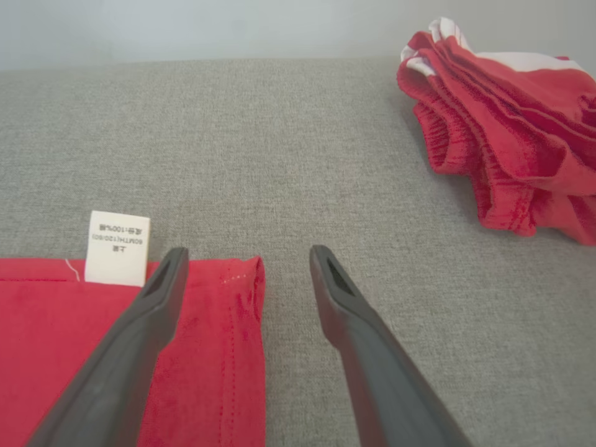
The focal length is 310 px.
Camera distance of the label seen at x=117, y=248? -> The label seen at x=117, y=248 sits about 126 mm away.
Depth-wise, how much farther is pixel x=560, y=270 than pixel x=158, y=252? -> Pixel x=560, y=270 is farther by 25 mm.
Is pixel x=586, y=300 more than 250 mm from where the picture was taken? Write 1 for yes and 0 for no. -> 0
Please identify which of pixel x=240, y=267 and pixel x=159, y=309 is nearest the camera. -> The nearer one is pixel x=159, y=309.
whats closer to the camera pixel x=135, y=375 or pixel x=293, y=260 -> Pixel x=135, y=375 sits closer.
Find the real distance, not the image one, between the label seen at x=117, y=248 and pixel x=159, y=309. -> Close to 66 mm.
